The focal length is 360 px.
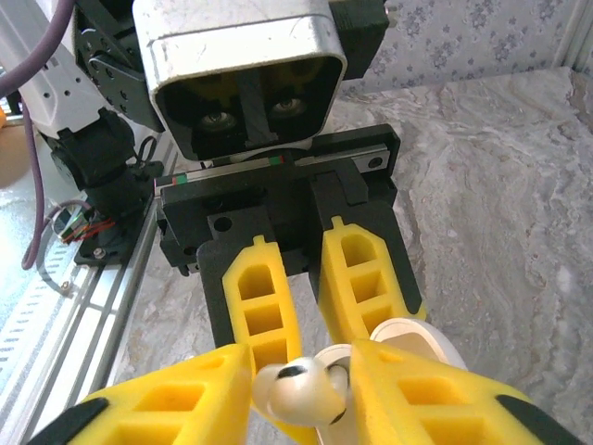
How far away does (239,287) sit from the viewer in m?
0.11

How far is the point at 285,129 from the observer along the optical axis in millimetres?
101

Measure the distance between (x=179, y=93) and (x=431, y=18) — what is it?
0.70 meters

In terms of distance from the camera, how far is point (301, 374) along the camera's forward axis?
81 mm

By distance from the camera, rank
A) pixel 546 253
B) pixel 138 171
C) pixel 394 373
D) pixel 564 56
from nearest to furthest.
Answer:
pixel 394 373
pixel 546 253
pixel 138 171
pixel 564 56

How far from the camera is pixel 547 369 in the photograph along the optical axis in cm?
30.4

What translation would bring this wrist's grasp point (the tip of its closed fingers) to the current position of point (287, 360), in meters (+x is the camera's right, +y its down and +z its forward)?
(-0.004, 0.005, 0.014)

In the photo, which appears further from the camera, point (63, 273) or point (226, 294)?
point (63, 273)

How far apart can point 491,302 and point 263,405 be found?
33.1 cm

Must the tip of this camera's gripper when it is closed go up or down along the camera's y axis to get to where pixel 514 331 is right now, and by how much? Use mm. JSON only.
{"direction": "down", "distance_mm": 64}

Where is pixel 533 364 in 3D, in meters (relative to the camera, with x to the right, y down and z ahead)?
(0.202, 0.122, 0.307)

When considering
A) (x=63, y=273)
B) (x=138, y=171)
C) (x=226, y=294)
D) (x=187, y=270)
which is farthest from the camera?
(x=138, y=171)

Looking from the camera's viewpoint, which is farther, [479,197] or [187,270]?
[479,197]

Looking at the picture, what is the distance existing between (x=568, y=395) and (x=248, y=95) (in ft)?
1.15

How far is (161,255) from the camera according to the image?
447mm

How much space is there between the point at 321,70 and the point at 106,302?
41.6cm

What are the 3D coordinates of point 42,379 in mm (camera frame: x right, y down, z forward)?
(-250, 153, 350)

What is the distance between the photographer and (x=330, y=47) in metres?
0.07

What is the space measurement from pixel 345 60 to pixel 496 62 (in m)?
0.77

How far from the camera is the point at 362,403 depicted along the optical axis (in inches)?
3.21

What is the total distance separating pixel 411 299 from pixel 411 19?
66.7 cm

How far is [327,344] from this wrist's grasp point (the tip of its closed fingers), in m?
0.26

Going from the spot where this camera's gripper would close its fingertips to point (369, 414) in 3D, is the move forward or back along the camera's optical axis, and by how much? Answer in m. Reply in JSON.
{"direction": "back", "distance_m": 0.019}

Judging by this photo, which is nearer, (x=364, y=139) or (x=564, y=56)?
(x=364, y=139)

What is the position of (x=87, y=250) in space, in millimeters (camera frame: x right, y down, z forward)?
(-264, 35, 451)

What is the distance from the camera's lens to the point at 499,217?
16.75 inches

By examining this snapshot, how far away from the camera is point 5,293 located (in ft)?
1.42
